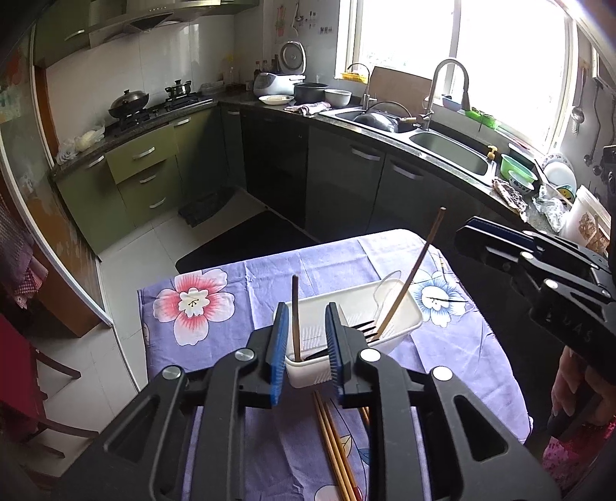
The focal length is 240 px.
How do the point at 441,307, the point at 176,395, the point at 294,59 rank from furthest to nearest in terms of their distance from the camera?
the point at 294,59 → the point at 441,307 → the point at 176,395

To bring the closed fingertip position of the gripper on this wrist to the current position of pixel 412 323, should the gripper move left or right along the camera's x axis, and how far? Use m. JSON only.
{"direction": "right", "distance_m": 0.108}

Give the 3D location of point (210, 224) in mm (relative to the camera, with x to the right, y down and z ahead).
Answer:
(-694, -209, 1627)

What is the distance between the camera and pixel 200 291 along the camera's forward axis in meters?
0.411

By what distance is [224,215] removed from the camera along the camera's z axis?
1689 millimetres

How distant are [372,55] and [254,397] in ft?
5.816

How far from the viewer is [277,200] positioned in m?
1.541

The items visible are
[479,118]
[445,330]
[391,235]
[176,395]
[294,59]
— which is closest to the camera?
[176,395]

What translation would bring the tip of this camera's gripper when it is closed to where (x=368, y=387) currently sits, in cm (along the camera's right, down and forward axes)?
(2.1, 1.0, -6.3)

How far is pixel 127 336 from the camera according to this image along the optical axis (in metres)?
0.991

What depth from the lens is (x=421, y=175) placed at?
2.396ft

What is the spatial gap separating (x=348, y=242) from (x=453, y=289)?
0.254 metres

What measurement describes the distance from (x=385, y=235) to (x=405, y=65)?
1.283 m

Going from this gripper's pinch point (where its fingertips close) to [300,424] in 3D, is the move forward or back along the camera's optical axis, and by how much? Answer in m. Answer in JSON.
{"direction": "forward", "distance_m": 0.135}

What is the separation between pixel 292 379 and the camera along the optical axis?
248mm

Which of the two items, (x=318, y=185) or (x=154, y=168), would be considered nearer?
(x=318, y=185)

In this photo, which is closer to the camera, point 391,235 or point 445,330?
point 445,330

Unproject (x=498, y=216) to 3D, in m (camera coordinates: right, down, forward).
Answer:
(0.626, -0.118, 0.574)

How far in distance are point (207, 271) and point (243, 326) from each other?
14.7cm

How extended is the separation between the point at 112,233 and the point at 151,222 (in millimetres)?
335

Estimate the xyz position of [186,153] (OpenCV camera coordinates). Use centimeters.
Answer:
(-84.5, -70.1, 142.7)

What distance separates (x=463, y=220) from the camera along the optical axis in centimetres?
68.9

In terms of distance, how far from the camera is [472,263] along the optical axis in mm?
737

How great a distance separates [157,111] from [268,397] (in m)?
1.916

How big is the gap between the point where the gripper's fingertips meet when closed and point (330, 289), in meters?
0.300

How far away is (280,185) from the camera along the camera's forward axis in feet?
4.668
